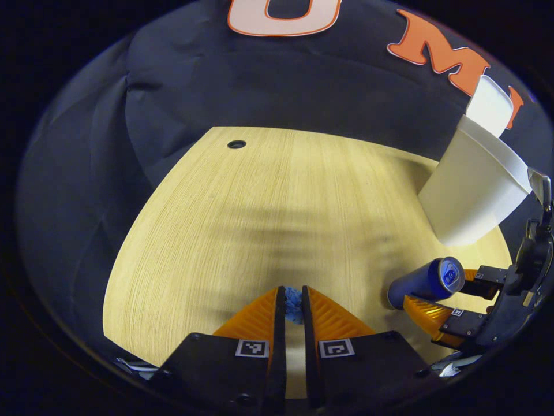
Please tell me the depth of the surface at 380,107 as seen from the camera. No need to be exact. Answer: 346 mm
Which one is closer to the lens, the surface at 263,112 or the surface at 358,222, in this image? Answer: The surface at 358,222
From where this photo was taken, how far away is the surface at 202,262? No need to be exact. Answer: 210 mm
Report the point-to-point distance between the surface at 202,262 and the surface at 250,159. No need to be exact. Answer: 236 mm
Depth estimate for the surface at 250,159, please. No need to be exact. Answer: 351 mm
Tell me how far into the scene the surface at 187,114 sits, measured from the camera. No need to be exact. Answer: 420 mm
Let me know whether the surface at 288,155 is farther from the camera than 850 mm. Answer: No
